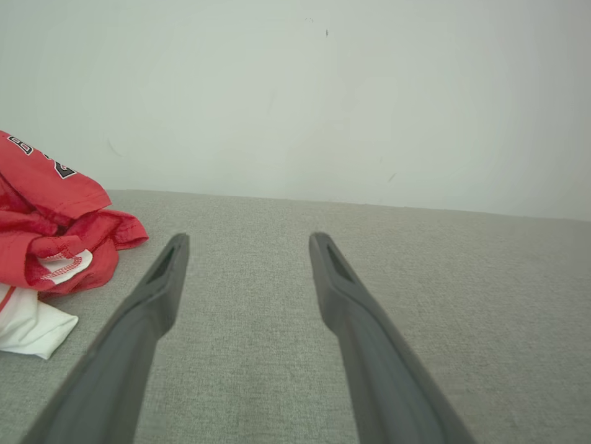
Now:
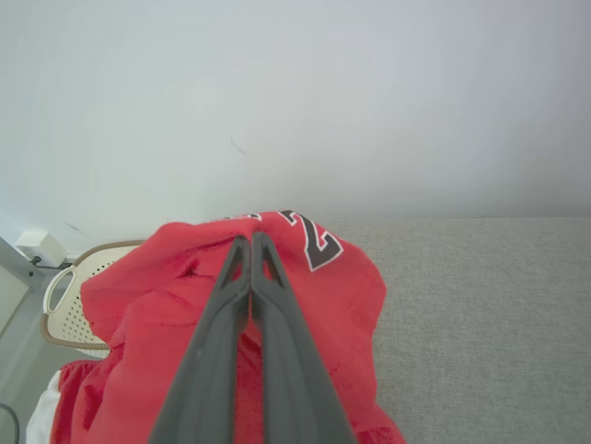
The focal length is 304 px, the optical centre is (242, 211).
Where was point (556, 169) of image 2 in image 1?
[315, 178]
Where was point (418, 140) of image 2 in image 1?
[237, 153]
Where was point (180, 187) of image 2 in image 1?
hidden
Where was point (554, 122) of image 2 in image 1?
[306, 148]
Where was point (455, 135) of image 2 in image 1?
[256, 152]
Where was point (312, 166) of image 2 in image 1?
[174, 166]
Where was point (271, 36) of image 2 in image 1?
[151, 78]
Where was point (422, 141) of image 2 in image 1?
[239, 154]
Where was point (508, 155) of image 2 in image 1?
[287, 167]
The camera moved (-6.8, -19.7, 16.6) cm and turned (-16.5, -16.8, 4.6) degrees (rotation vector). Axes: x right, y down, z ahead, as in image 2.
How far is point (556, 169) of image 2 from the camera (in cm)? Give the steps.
In image 1: (315, 178)
Lens distortion: too large to triangulate
Depth: about 33.4 cm
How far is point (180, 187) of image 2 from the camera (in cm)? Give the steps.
In image 1: hidden, so can't triangulate
Depth: about 48.6 cm
